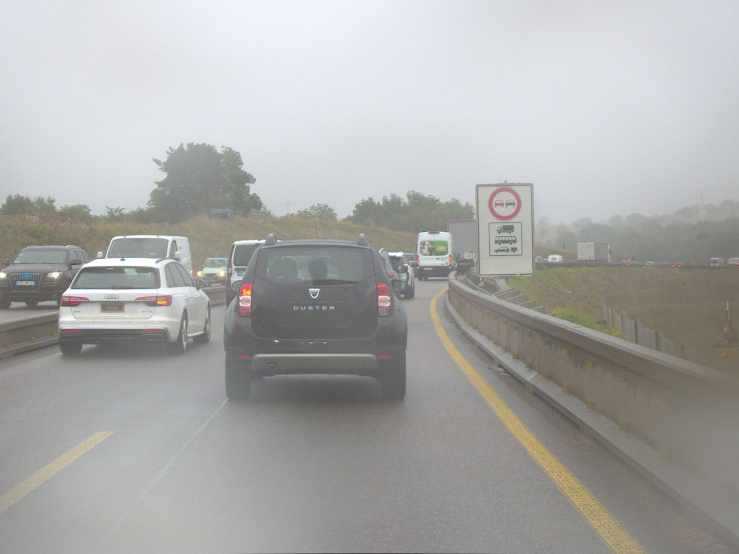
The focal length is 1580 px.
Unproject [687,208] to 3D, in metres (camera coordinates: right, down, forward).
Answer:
(6.78, -1.44, 33.76)

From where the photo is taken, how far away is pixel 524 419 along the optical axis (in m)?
14.0

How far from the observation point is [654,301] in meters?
33.9

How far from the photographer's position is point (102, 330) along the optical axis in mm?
21851

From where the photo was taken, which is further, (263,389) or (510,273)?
(510,273)

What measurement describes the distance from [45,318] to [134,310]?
1.22 metres

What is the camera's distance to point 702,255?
33788 millimetres

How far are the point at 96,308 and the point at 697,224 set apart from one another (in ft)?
52.8

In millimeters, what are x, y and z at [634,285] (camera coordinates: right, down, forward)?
(5687, 183, 34003)

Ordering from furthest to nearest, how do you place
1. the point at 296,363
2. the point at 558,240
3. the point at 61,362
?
the point at 558,240 → the point at 61,362 → the point at 296,363

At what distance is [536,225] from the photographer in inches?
1352

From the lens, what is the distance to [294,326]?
14.9 meters

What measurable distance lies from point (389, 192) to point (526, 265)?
337cm

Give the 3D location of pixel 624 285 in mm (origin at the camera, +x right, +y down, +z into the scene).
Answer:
(5470, 182, 34041)

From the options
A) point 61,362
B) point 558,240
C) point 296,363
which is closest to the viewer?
point 296,363

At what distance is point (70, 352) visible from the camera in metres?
22.0

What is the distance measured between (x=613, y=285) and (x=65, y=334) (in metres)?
15.5

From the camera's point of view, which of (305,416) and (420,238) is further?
(420,238)

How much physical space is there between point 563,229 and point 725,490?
85.9ft

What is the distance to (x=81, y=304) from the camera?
22.1m

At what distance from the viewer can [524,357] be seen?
18.4m

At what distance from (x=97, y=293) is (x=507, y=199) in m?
14.3

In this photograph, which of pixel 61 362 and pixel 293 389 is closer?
pixel 293 389
